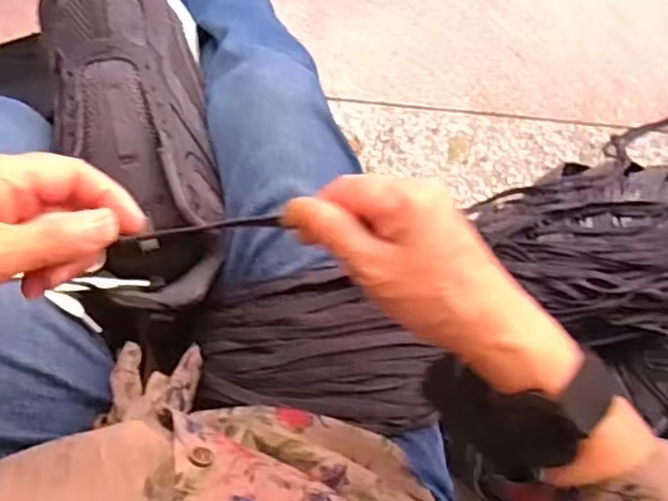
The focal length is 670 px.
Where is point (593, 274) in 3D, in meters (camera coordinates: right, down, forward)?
(0.277, 0.025, 0.722)

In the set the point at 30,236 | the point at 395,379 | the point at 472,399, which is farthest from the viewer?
the point at 395,379

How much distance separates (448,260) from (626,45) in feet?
2.534

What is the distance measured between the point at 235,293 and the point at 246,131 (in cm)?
11.1

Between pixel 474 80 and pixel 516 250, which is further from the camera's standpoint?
pixel 474 80

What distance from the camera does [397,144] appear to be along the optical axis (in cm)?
87.4

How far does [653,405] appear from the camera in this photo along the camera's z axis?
0.739m

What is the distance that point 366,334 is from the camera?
0.415m

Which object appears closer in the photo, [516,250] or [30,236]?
[30,236]

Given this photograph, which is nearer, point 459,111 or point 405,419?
point 405,419

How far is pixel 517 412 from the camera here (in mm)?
302

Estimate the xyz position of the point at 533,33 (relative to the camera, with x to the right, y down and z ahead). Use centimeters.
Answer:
(26.9, -29.3, 89.8)

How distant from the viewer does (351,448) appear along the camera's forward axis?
14.96 inches

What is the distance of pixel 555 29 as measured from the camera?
90.3 centimetres

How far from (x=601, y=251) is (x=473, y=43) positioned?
0.335 meters

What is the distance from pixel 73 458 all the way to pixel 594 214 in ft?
1.998

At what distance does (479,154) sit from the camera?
35.20 inches

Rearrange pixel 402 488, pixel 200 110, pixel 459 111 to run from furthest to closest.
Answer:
pixel 459 111
pixel 200 110
pixel 402 488

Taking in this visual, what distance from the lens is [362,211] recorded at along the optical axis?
308 millimetres

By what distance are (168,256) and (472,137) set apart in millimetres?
529

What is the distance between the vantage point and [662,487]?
282mm

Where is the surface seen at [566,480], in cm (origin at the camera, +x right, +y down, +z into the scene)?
(10.1, 10.0, 29.6)

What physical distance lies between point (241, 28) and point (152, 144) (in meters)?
0.149
